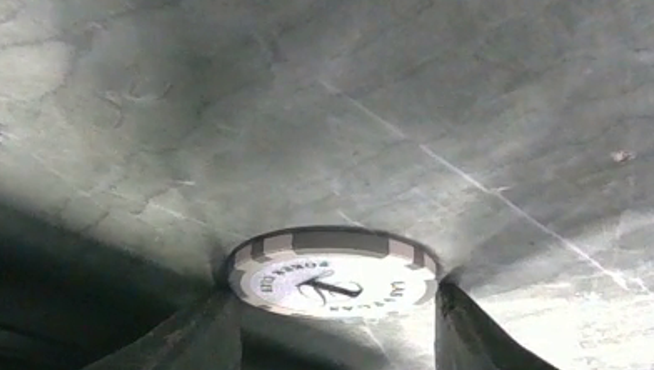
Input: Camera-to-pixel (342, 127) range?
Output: about 0.094 m
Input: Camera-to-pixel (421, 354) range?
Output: about 0.192 m
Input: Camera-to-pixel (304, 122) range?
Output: about 0.093 m
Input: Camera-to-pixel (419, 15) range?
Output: about 0.074 m
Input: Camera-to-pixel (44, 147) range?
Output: about 0.101 m
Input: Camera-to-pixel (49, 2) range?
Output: about 0.075 m
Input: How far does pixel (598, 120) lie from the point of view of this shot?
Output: about 0.090 m
